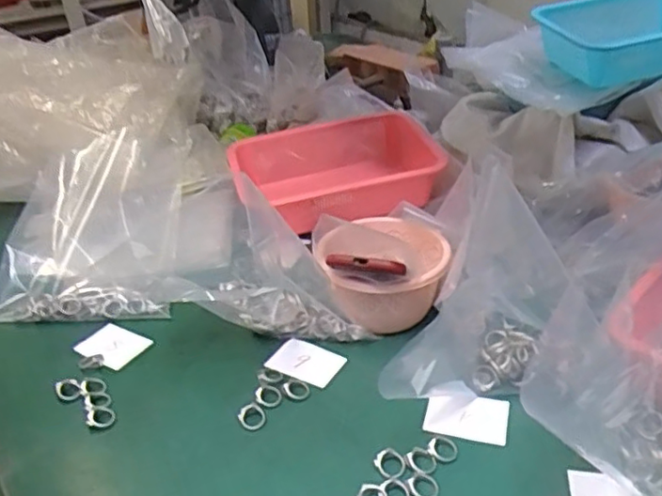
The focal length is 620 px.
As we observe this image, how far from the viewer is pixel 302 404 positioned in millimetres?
614

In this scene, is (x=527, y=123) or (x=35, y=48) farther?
(x=35, y=48)

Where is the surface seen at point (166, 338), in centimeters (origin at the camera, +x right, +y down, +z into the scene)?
(-18.8, 10.4, 72.1)

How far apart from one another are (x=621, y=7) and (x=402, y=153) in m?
0.404

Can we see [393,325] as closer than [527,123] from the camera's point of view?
Yes

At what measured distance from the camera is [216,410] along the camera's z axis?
1.994ft

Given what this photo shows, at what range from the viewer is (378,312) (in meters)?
0.665

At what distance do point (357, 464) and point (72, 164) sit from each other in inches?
24.26

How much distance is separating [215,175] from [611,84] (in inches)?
22.60

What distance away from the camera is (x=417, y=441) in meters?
0.555

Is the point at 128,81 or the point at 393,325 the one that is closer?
the point at 393,325

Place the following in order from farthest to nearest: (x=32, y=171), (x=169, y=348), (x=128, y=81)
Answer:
(x=128, y=81) > (x=32, y=171) > (x=169, y=348)

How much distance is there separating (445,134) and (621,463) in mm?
595

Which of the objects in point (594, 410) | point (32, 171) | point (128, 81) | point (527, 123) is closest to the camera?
point (594, 410)

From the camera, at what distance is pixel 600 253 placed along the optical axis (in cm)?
72.7

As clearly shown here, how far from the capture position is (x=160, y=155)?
0.984 meters

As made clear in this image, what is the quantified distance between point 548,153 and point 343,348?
423 millimetres

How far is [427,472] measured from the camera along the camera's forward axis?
533 mm

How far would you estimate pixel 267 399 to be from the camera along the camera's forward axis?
2.027 feet

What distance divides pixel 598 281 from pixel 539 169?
0.723 ft

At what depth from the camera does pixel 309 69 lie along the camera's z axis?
1.070 m

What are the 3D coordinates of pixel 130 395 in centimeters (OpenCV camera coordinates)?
(-20.5, 15.0, 64.1)

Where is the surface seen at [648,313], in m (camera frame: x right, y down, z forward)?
(0.310, 0.064, 0.592)
